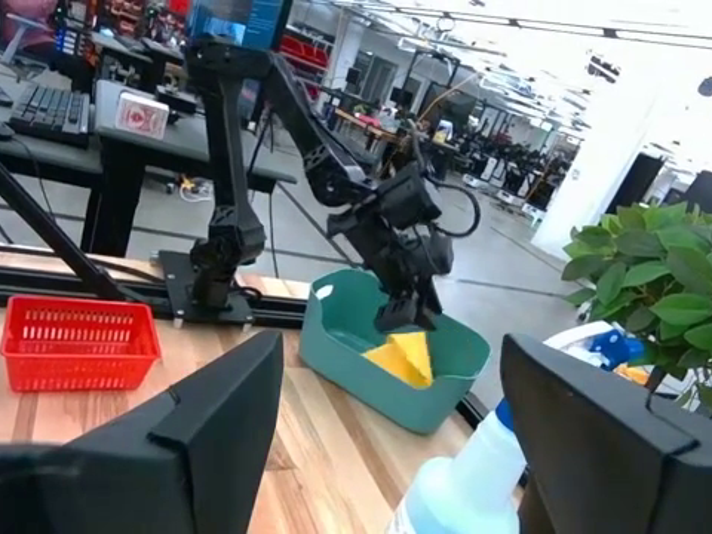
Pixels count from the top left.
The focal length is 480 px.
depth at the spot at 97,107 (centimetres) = 108.9
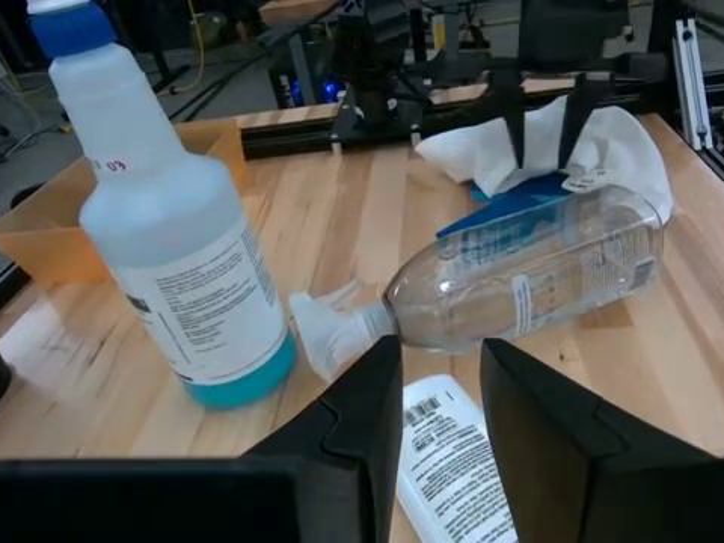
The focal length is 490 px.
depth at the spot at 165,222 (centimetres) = 26.7
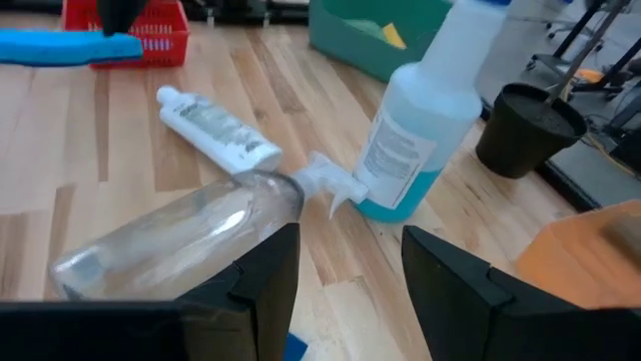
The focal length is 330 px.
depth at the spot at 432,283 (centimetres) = 8.2
